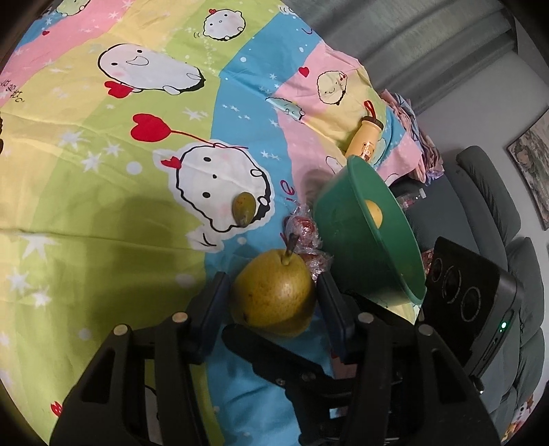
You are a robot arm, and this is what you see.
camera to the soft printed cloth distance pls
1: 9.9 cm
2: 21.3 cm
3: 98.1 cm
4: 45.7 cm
1
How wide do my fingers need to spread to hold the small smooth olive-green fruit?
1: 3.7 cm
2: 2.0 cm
2
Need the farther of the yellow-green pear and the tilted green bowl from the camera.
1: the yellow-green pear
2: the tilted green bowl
2
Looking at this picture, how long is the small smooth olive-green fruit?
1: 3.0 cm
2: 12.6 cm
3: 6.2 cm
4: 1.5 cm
1
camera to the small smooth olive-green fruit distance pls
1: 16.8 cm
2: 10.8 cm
1
